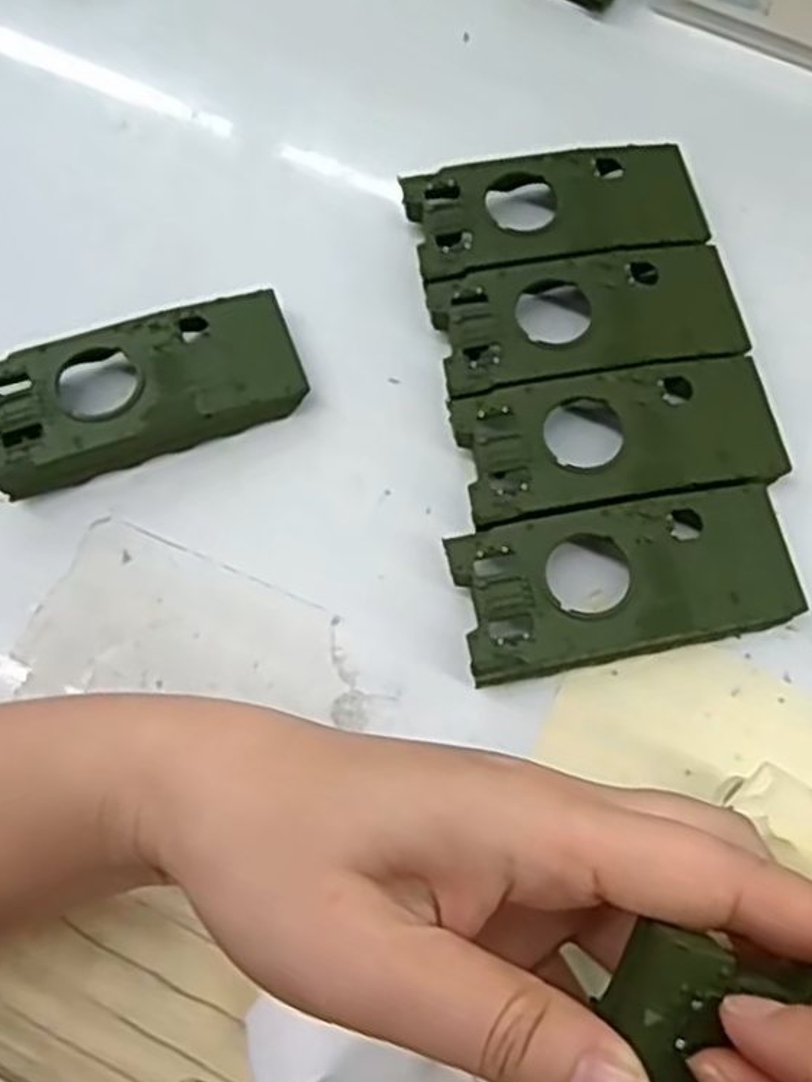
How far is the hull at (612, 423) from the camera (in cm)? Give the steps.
Endpoints: (473, 462), (773, 412)
Physical size ≈ 10.0 cm
Size in pixels = √((773 − 473)² + (462 − 412)²) = 304 px
Focal length ≈ 950 px
Depth = focal length × physical size ÷ size in pixels = 950 × 10.0 ÷ 304 = 31.2 cm
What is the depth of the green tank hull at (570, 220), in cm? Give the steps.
Endpoints: (407, 216), (690, 176)
Physical size ≈ 10.4 cm
Size in pixels = √((690 − 407)² + (216 − 176)²) = 286 px
Depth = focal length × physical size ÷ size in pixels = 950 × 10.4 ÷ 286 = 34.5 cm
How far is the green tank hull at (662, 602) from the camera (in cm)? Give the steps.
Endpoints: (466, 638), (795, 569)
Physical size ≈ 10.5 cm
Size in pixels = √((795 − 466)² + (638 − 569)²) = 336 px
Depth = focal length × physical size ÷ size in pixels = 950 × 10.5 ÷ 336 = 29.7 cm
